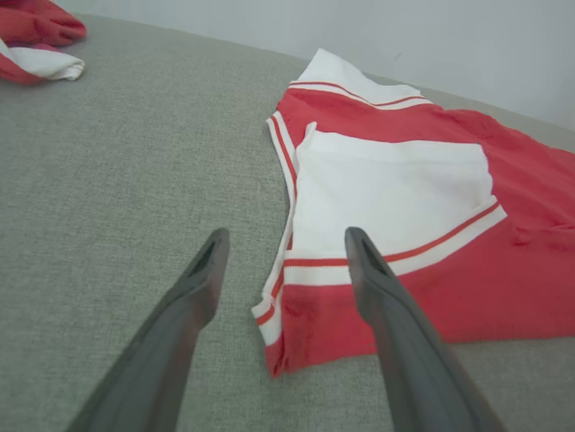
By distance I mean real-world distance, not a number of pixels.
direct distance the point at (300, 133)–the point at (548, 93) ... 72 cm.
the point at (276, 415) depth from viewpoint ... 12 cm.
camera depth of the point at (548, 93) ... 62 cm.
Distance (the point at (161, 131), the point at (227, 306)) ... 13 cm.
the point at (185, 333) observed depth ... 7 cm.
